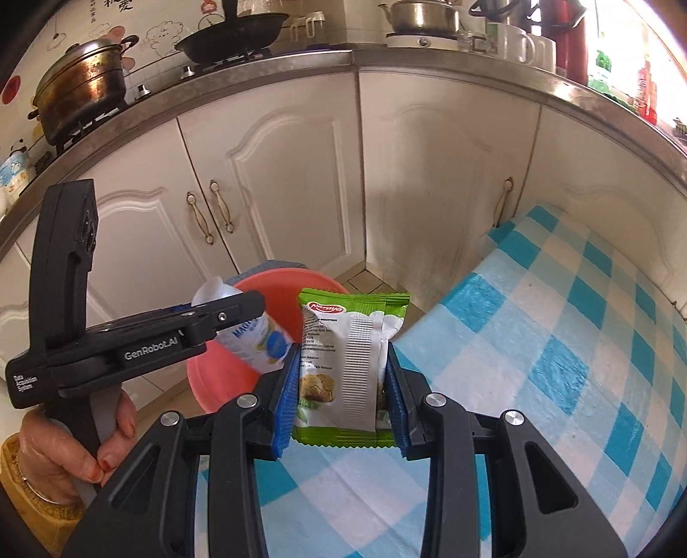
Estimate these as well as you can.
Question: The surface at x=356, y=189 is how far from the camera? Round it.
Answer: It's 72 cm away.

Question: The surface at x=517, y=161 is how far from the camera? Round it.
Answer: It's 34 cm away.

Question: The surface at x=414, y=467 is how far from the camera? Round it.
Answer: It's 13 cm away.

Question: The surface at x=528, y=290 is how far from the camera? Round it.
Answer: It's 22 cm away.

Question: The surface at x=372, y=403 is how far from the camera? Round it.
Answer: It's 10 cm away.

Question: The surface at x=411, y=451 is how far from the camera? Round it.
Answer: It's 6 cm away.

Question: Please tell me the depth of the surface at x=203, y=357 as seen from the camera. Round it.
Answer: Somewhere near 29 cm.

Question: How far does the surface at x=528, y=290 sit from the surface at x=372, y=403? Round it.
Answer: The distance is about 21 cm.

